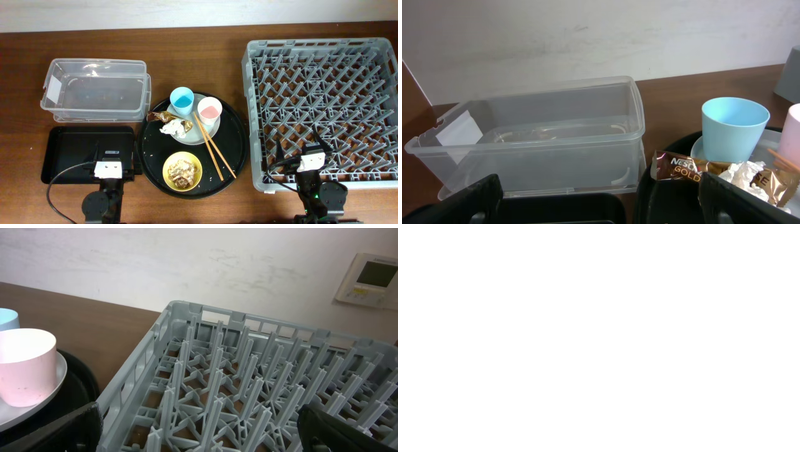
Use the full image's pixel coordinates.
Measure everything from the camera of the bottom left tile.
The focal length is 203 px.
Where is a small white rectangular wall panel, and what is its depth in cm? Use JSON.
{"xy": [371, 278], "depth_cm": 51.5}
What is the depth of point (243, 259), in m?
0.538
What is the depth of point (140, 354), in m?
0.257
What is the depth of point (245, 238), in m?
0.514
